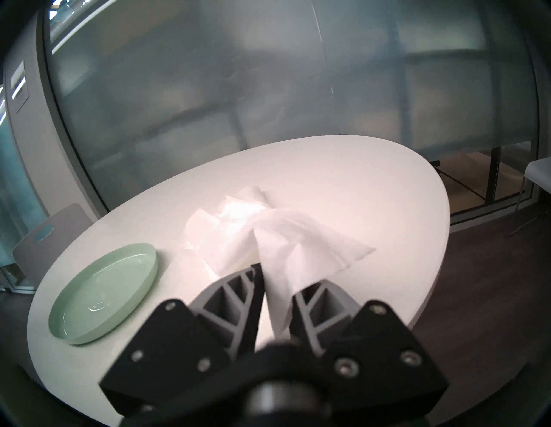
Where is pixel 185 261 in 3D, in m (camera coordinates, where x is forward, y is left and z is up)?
(0.298, 0.127, -0.073)

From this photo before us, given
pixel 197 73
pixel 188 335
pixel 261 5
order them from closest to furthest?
pixel 188 335 < pixel 261 5 < pixel 197 73

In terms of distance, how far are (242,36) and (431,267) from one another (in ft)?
3.258

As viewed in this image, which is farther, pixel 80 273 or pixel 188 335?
pixel 80 273

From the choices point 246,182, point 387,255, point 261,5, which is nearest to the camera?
point 387,255

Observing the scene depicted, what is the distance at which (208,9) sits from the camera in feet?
2.317

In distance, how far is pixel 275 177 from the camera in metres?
0.508

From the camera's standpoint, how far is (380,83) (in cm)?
80.1

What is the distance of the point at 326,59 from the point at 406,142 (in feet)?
1.716

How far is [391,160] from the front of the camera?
1.355ft

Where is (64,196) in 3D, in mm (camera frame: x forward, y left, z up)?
(1093, 1300, 93)

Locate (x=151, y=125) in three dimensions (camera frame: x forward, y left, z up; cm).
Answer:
(97.0, 59.5, 42.4)

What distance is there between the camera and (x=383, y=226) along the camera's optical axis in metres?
0.246

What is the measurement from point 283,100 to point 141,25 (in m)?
0.742

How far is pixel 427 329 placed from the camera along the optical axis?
76.3 cm

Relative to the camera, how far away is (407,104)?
2.736 ft

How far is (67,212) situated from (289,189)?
1.185 meters

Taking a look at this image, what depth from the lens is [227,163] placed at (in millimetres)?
797

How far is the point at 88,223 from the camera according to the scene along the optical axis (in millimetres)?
994

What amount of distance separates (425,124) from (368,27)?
49.9 cm

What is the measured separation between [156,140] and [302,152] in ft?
2.596

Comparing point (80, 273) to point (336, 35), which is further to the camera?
point (336, 35)

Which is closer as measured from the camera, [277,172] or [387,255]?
[387,255]
